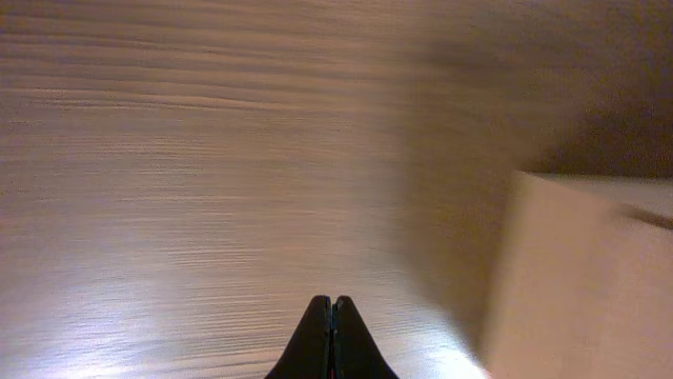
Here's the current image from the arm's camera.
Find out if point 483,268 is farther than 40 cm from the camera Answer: nope
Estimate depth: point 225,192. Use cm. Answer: Roughly 17.4 cm.
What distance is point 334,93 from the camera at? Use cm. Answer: Roughly 16.9 cm from the viewpoint.
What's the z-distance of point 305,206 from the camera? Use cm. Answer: Looks like 18.2 cm.
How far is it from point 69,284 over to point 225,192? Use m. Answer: approx 0.096 m
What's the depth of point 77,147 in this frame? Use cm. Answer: Somewhere near 16.0 cm.
